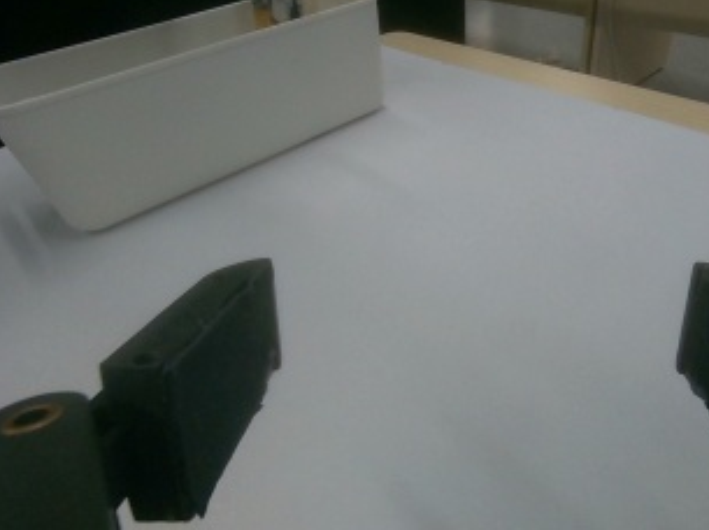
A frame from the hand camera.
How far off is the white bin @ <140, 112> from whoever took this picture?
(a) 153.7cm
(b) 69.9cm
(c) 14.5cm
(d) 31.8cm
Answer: (d) 31.8cm
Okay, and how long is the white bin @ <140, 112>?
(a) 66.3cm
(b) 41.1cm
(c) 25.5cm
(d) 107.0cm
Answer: (c) 25.5cm
